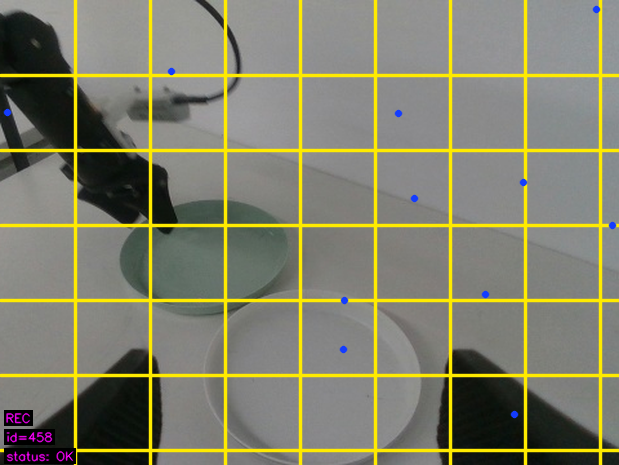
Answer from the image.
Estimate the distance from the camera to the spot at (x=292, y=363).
530 mm
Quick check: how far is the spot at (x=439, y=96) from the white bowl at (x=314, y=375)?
333 mm
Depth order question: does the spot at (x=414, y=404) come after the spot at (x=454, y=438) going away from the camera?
yes
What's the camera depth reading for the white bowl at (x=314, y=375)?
521 mm
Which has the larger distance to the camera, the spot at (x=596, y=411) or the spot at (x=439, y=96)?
the spot at (x=439, y=96)
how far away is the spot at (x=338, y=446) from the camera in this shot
467 mm
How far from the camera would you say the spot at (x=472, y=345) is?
550 mm
